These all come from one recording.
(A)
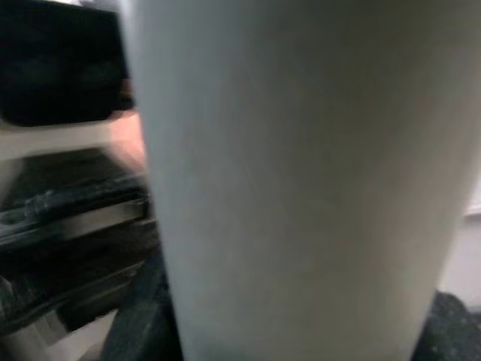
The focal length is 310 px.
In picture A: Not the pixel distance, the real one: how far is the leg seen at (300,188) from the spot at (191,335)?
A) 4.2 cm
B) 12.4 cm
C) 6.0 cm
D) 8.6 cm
A)
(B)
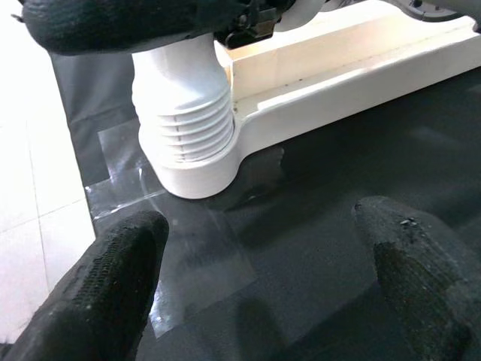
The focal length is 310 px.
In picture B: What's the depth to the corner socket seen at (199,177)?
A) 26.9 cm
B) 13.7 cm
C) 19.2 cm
C)
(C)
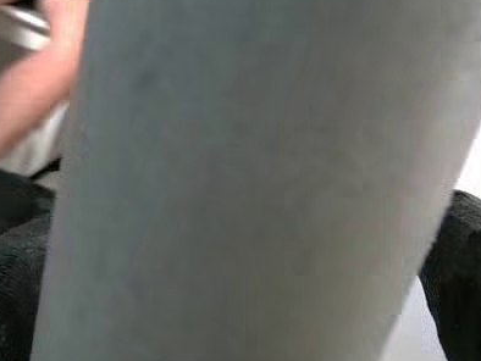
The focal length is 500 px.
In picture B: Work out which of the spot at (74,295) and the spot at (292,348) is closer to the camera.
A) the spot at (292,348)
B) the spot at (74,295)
B)
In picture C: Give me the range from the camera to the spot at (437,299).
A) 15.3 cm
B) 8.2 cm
B)
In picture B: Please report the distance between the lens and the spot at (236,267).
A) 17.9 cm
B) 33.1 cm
A)
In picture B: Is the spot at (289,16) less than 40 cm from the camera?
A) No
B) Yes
B)
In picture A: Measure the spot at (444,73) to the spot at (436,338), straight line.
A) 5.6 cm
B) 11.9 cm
A)
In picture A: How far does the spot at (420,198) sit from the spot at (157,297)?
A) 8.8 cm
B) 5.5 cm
B)
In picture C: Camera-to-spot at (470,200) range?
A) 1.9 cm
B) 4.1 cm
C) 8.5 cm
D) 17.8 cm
C)
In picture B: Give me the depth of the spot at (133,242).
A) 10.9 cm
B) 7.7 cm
B)
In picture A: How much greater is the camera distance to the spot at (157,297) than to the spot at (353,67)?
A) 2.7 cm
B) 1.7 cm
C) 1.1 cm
A)
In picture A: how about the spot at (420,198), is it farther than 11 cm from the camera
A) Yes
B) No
B)
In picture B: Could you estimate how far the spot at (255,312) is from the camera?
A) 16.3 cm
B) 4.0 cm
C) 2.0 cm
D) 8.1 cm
A)
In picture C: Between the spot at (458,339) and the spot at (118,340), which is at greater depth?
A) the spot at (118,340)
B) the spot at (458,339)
B)
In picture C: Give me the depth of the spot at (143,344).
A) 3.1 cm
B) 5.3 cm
B)
